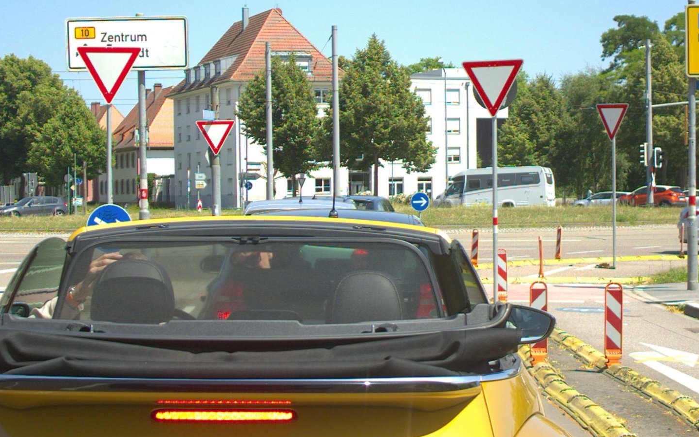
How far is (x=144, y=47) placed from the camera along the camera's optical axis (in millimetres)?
25460

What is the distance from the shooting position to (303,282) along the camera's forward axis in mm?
4660

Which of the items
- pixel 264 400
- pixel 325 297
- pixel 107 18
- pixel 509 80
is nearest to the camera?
pixel 264 400

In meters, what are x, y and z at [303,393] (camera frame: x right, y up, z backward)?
(-0.10, -0.38, -3.64)

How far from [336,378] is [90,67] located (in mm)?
22175

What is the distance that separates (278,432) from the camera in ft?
11.5

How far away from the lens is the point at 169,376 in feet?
12.2

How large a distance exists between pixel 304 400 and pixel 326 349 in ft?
0.72

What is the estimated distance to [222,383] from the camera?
3.73 metres

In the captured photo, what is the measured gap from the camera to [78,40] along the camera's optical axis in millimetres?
24952

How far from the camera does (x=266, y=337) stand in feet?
15.2

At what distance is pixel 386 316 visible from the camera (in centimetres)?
466

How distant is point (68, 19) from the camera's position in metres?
25.4

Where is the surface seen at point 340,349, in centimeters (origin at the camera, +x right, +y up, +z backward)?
(-2, -30, -380)

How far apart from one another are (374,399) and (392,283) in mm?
1030

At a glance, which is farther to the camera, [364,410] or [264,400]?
[264,400]

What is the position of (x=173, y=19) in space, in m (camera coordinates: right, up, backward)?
(-2.69, 3.03, -25.49)

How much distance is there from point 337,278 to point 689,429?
6.82m

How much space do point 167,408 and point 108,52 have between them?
59.5 ft

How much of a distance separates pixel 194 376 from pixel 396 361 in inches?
17.9

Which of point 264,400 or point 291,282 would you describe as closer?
point 264,400

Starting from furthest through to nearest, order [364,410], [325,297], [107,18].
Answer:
[107,18], [325,297], [364,410]
